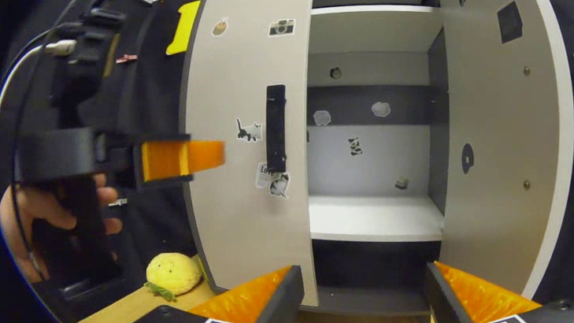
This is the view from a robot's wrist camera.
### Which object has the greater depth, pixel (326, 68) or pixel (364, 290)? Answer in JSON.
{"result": "pixel (326, 68)"}

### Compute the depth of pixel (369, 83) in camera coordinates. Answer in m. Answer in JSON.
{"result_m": 0.601}

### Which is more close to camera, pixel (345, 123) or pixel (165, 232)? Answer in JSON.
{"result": "pixel (345, 123)"}

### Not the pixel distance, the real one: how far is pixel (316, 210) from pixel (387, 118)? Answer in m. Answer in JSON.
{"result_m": 0.317}

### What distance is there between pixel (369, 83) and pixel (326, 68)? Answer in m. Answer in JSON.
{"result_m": 0.130}

